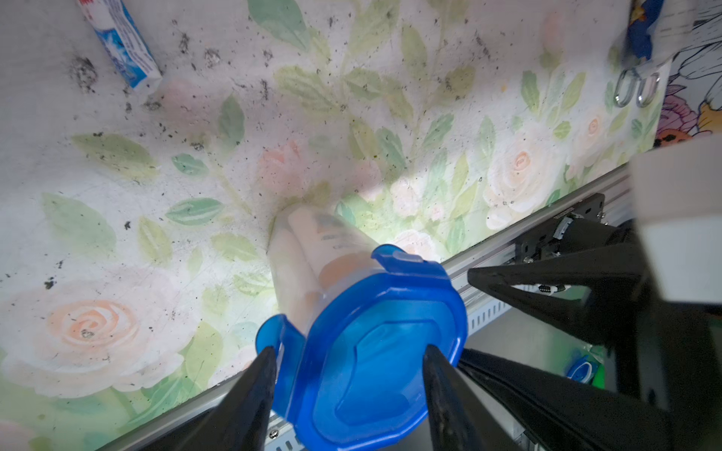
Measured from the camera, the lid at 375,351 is 0.108 metres away.
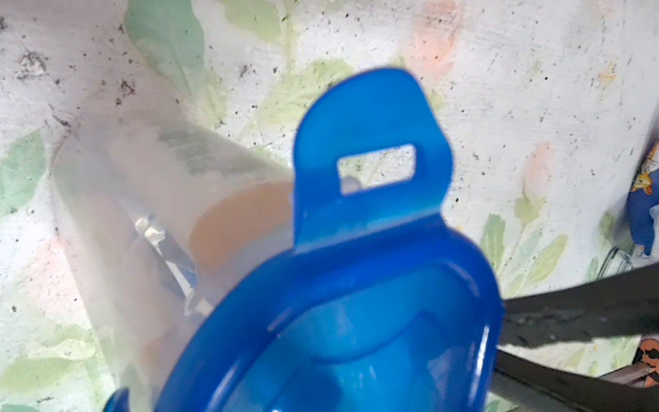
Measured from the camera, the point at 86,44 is 0.176 metres away.
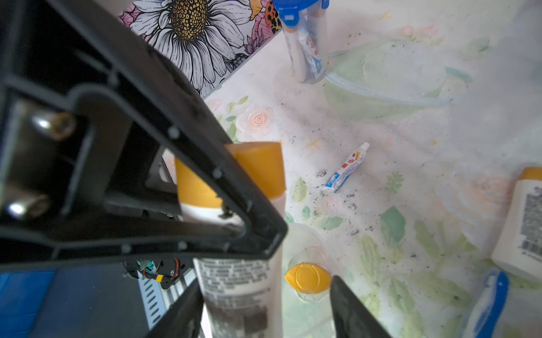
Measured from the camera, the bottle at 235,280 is 0.070 metres away.
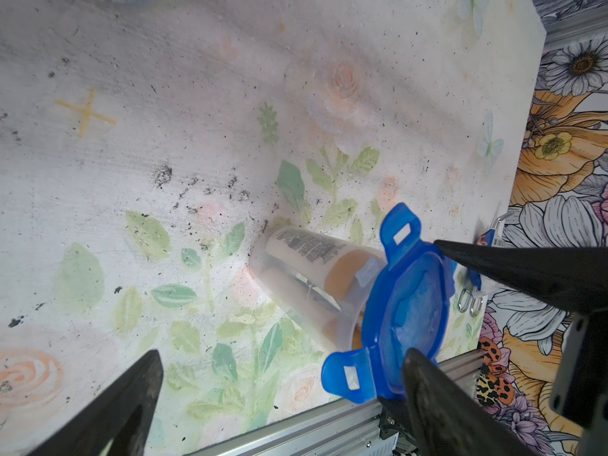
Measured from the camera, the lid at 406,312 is 0.151 metres away.
